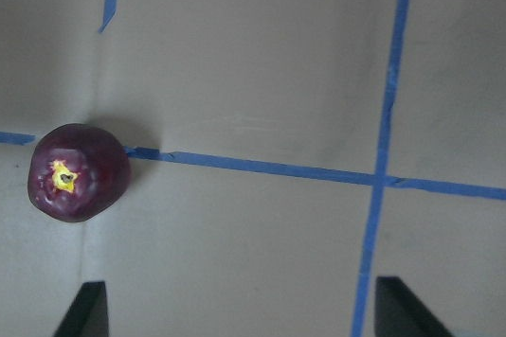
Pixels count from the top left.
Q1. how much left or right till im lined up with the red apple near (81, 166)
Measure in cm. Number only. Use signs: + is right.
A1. -10.2

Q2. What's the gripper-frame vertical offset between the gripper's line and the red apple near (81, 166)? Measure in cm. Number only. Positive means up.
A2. 1.5

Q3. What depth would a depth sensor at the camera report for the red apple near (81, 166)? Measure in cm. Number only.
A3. 31.7

